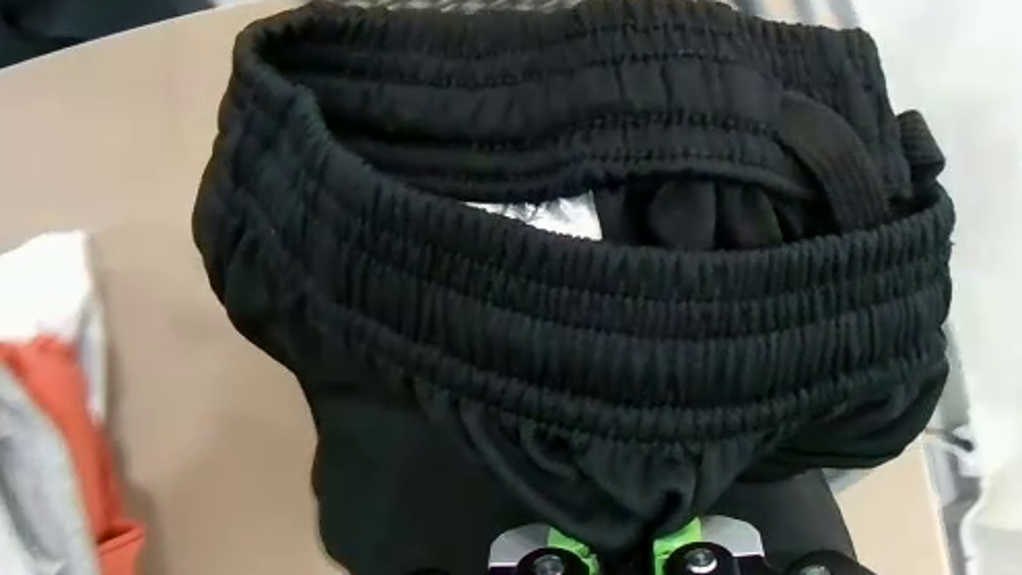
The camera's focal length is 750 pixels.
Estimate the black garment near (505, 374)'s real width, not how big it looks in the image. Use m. Around 0.083 m.
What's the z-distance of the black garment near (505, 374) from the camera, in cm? Around 10.5 cm.
